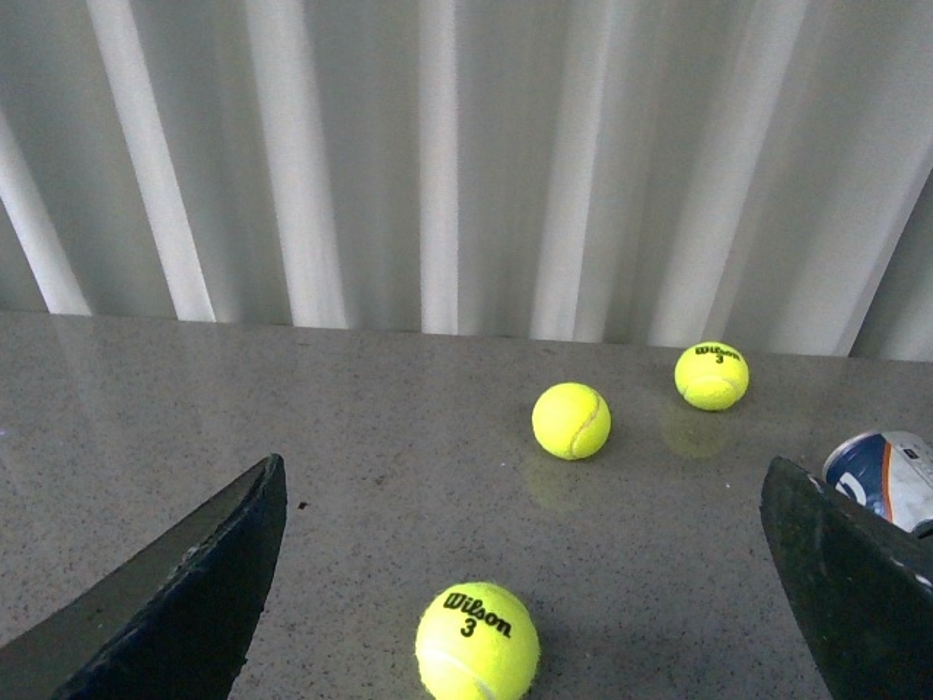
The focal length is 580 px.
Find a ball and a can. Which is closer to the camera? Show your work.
Ball: at (477, 649), depth ≈ 29.6 cm
Can: at (882, 467), depth ≈ 36.2 cm
Compare the depths: 29.6 < 36.2
Closer: ball
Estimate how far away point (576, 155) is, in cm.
57.0
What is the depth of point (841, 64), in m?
0.53
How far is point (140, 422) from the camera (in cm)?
53.5
